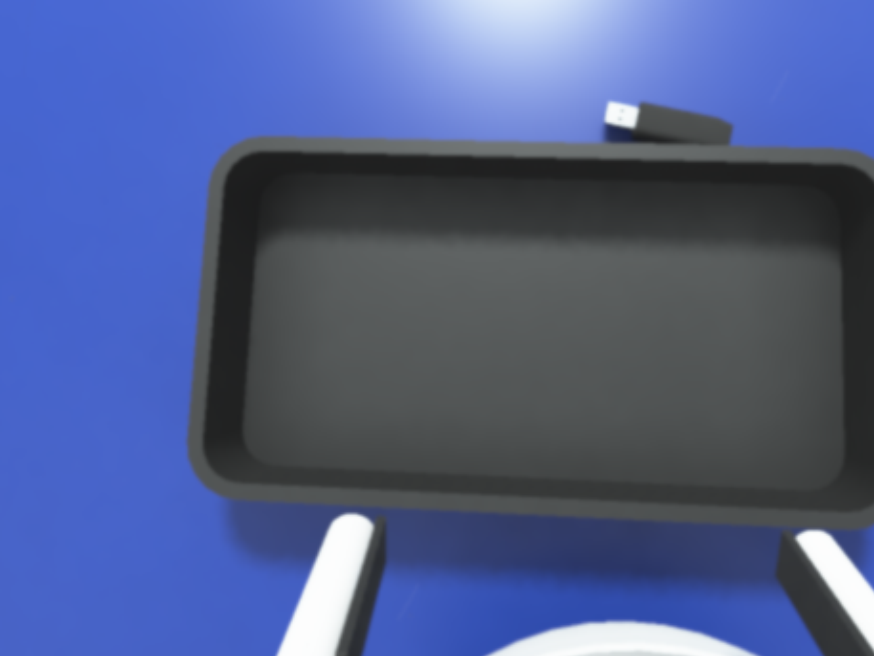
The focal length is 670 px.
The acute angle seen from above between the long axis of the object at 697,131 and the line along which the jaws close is 11 degrees.
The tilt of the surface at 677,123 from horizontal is 1 degree.
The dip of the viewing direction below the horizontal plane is 82 degrees.
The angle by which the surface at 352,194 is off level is 0 degrees.
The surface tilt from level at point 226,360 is 90 degrees.
